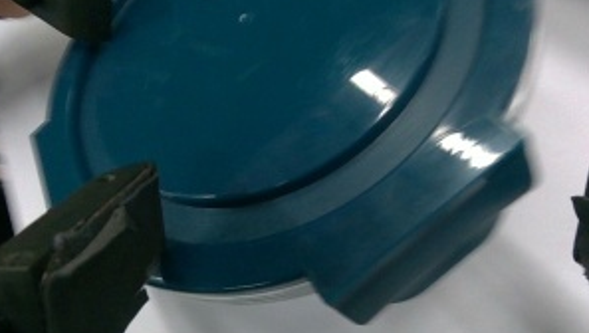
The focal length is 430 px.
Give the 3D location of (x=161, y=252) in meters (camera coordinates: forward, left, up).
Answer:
(0.086, 0.025, -0.017)

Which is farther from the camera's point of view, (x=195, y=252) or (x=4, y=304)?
(x=195, y=252)

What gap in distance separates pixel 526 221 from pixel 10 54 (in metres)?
0.327

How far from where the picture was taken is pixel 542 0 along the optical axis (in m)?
0.163

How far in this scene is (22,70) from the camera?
288 millimetres

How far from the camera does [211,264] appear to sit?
8.6cm

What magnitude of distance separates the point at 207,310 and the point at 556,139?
0.465ft

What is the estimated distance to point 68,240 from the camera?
0.064 m

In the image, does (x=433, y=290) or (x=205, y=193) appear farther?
(x=433, y=290)

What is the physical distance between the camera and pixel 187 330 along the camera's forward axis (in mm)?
170

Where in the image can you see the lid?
[288,84]

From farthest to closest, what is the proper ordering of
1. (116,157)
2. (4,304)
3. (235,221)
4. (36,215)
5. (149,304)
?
(36,215), (149,304), (116,157), (235,221), (4,304)

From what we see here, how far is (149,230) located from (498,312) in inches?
4.17

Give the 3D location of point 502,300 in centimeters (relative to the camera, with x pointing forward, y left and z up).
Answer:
(13.0, -6.5, -4.2)

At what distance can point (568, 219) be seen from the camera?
130 millimetres

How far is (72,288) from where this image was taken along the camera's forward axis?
0.063 m

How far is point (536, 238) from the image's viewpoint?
0.132 meters

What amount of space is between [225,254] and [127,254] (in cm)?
1.8
